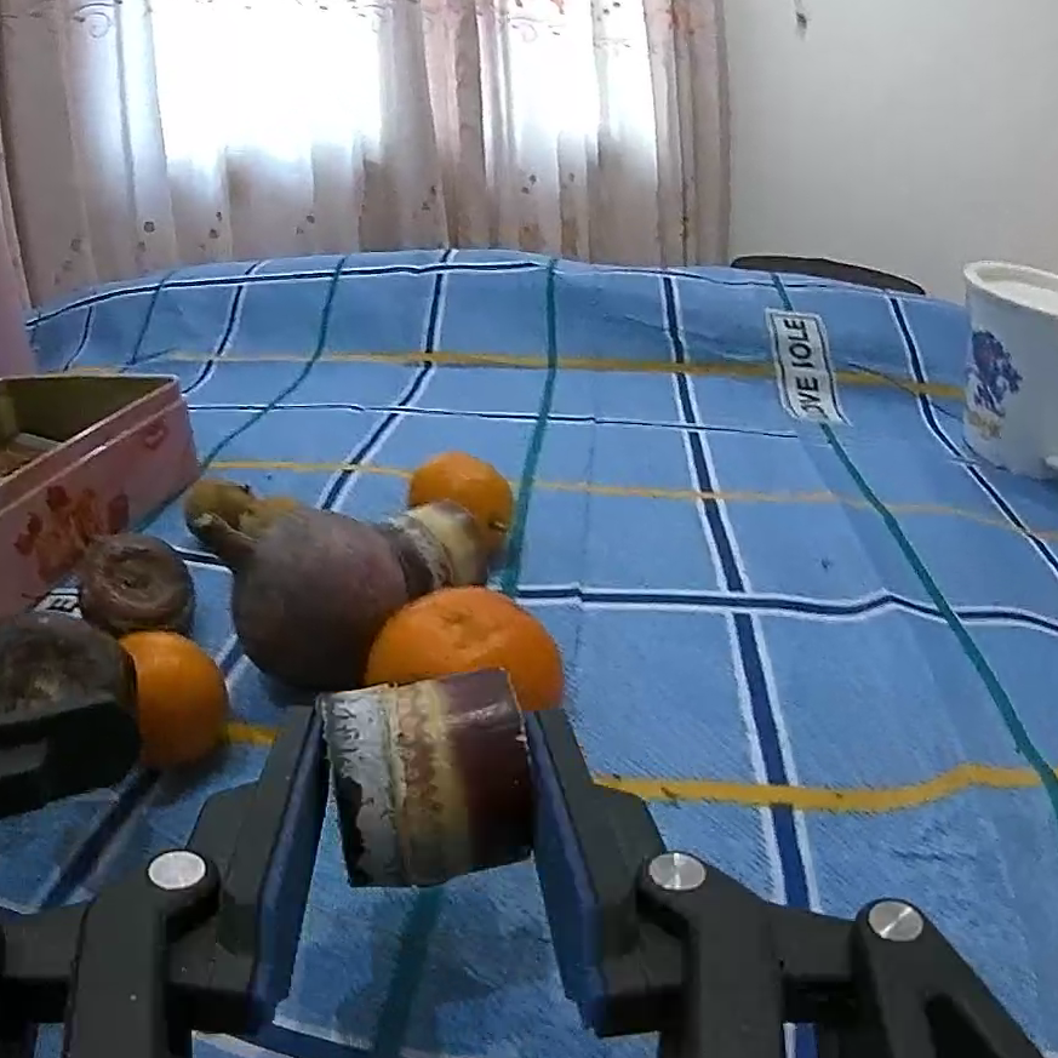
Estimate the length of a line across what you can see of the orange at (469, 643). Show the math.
Real size: about 4.3 cm
Edges: (382, 629), (560, 658)
Size in the image = sqrt((560 - 382)^2 + (658 - 629)^2) = 180 px
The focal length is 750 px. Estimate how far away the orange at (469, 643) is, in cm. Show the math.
Distance = focal length * real size / size in the image = 750 * 4.3 / 180 = 17.9 cm
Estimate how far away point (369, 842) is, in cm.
10.3
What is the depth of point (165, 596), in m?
0.219
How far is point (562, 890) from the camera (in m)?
0.085
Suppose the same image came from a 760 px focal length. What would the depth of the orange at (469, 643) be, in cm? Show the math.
Distance = focal length * real size / size in the image = 760 * 4.3 / 180 = 18.2 cm
